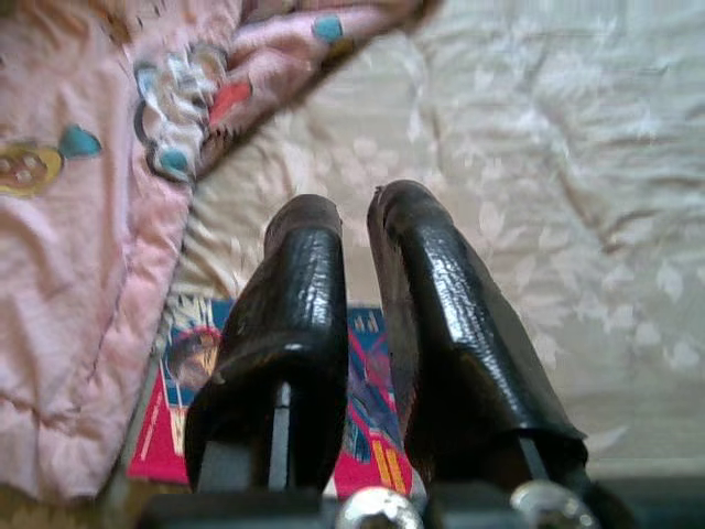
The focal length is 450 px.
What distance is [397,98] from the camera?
538 millimetres

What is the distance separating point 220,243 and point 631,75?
517 millimetres

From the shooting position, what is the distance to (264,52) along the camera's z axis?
20.86 inches

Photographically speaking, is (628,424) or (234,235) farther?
(234,235)

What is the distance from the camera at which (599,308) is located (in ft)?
1.219

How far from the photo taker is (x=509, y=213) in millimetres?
432

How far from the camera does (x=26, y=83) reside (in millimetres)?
561

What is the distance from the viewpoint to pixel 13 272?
38.4cm

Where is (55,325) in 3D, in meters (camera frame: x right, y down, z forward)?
(-0.247, 0.052, 0.368)

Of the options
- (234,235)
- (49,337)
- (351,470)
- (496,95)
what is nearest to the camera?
(351,470)

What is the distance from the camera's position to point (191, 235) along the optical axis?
1.432ft

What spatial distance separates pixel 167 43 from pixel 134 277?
0.309 meters

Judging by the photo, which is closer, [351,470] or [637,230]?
[351,470]

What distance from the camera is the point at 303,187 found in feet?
1.528

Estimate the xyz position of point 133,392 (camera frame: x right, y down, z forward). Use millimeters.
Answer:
(-169, 101, 344)

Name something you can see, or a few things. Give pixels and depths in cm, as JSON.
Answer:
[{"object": "comic book", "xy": [369, 442], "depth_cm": 31.4}]

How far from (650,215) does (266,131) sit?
0.408m

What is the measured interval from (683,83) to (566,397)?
0.425 m
